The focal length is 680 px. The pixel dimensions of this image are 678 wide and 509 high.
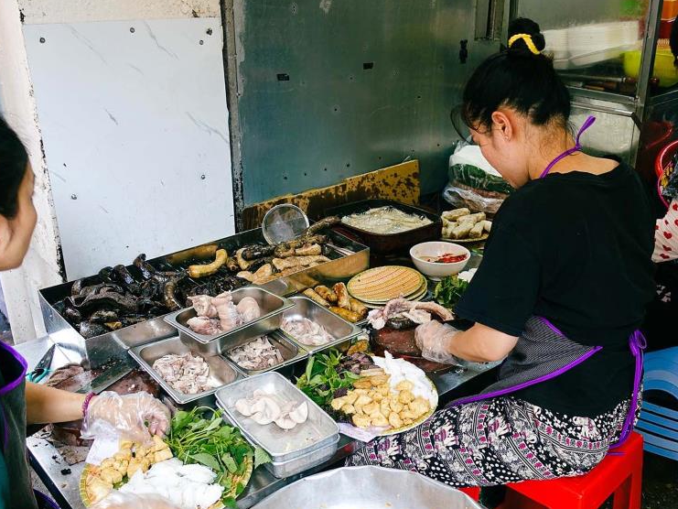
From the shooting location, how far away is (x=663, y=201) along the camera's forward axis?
3.39 m

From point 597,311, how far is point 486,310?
365mm

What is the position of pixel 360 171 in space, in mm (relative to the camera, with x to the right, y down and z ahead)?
(143, -536, 4392)

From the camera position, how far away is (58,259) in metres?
3.25

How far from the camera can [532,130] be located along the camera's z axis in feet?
7.14

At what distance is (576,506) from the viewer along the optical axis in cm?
225

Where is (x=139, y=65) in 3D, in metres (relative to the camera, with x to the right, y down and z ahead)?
(-0.94, -0.89, 3.22)

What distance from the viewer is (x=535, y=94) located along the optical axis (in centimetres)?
213

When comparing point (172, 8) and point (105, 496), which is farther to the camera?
point (172, 8)

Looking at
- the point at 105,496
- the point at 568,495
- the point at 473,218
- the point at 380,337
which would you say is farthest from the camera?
the point at 473,218

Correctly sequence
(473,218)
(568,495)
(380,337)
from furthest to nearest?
(473,218), (380,337), (568,495)

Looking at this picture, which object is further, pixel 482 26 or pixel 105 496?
pixel 482 26

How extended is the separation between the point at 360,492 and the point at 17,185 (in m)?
1.39

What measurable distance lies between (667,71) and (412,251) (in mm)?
2036

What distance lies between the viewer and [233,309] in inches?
110

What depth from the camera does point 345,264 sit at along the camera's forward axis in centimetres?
337

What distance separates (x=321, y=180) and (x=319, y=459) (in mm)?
2271

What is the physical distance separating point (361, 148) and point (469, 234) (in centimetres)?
92

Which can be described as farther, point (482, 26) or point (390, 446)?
point (482, 26)

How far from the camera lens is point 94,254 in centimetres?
336

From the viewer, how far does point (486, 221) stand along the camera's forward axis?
4.11 metres

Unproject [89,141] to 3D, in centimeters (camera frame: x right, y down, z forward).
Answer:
(-115, -52, 316)

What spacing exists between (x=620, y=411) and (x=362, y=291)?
1.31 m
